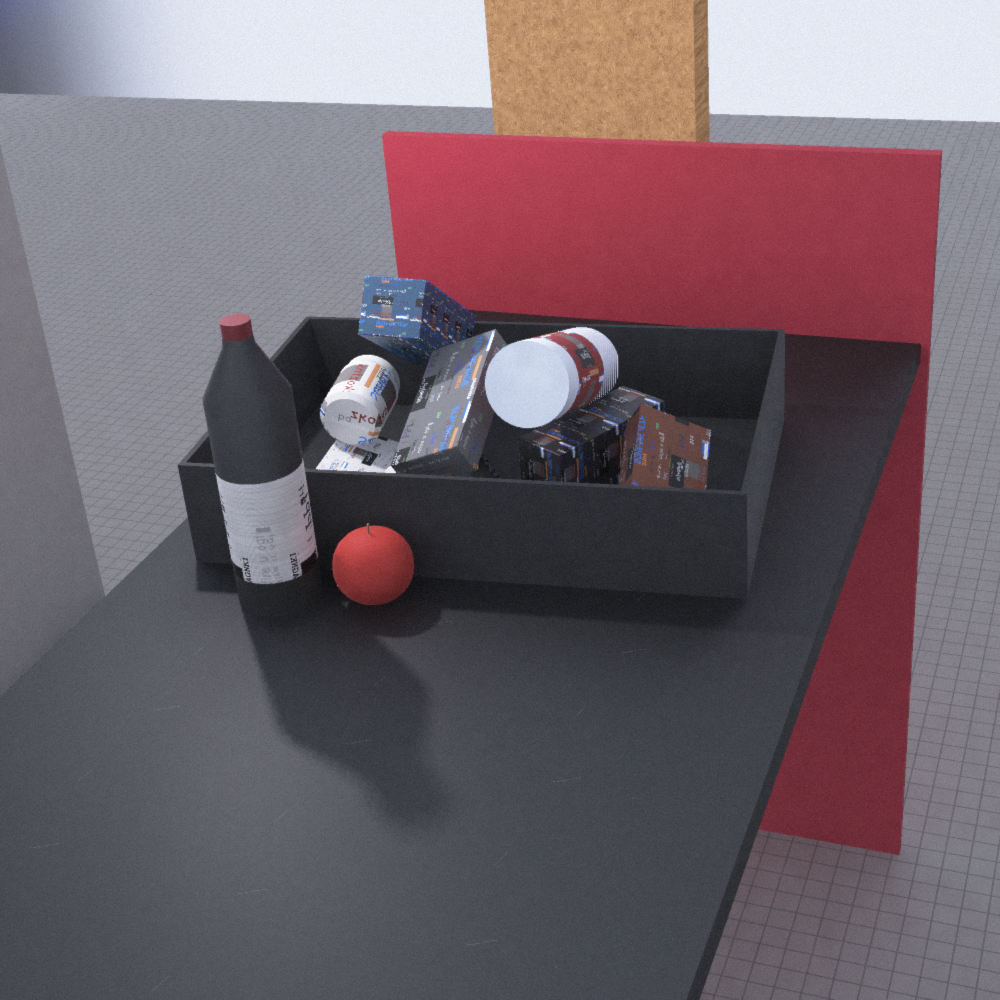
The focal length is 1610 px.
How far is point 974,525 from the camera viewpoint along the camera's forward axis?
3.381 metres

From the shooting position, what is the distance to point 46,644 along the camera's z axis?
10.557 feet

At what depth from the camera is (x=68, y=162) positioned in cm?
624.4

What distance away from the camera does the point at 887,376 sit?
203.2 centimetres

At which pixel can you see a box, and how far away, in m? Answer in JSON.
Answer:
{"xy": [411, 317], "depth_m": 1.759}

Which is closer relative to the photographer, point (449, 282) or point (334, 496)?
point (334, 496)

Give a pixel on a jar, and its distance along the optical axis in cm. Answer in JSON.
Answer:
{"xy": [360, 400], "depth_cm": 179.6}

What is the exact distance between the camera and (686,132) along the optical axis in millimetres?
3171

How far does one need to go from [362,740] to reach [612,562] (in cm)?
33.2

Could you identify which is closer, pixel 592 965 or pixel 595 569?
pixel 592 965

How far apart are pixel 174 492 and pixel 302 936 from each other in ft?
8.647

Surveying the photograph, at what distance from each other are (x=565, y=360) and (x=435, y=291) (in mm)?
245

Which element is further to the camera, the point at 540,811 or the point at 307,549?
the point at 307,549

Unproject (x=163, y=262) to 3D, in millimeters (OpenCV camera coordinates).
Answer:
(-1083, -764, 5172)

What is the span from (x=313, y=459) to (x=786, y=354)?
64.1 centimetres

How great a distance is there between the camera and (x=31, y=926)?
1.280 m

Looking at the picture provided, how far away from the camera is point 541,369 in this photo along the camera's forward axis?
161.0cm

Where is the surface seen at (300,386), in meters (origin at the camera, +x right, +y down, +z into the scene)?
(-0.250, -0.142, 2.012)

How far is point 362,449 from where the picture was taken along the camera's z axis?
1.840m
